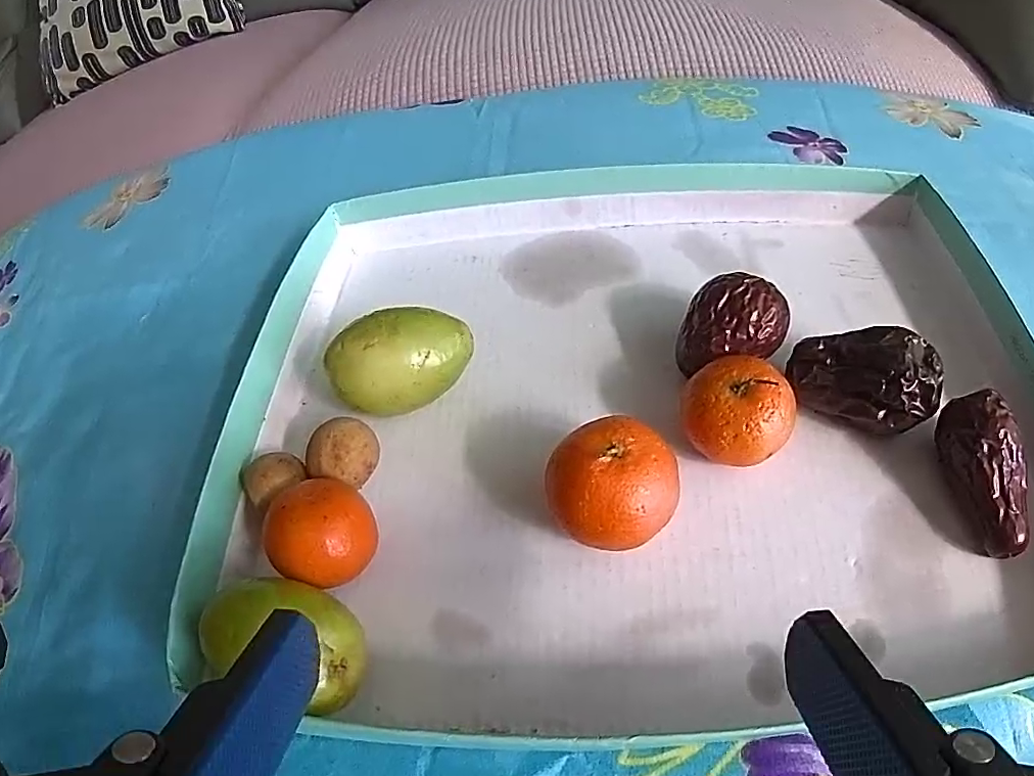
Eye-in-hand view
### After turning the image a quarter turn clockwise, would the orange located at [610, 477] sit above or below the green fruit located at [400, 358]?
below

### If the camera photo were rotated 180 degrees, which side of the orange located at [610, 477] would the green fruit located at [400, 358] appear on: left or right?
right

